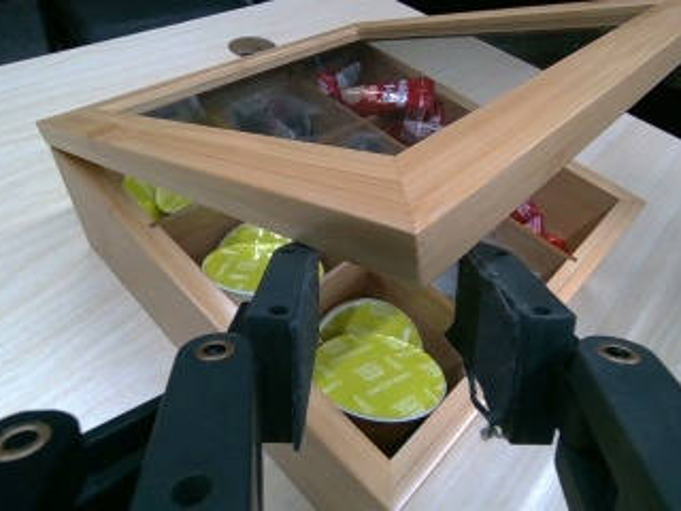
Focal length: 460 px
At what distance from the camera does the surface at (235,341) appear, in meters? Approximately 0.072 m.
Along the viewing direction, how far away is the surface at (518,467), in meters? Approximately 0.226 m.
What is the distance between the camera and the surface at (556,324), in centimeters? Approximately 6.9 cm.
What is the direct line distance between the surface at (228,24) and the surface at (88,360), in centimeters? Approximately 40.9 cm.
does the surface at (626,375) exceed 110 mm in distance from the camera No.
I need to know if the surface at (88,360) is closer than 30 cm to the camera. Yes.
